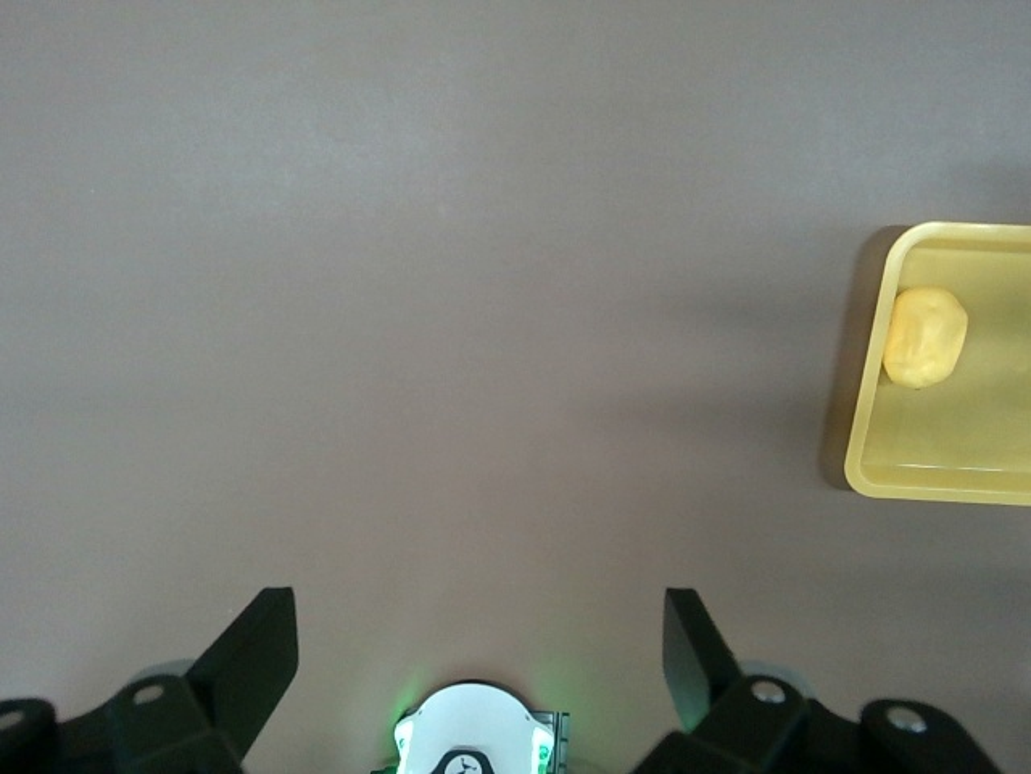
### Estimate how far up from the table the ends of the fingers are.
Approximately 45.0cm.

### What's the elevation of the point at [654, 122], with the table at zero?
Approximately 0.0cm.

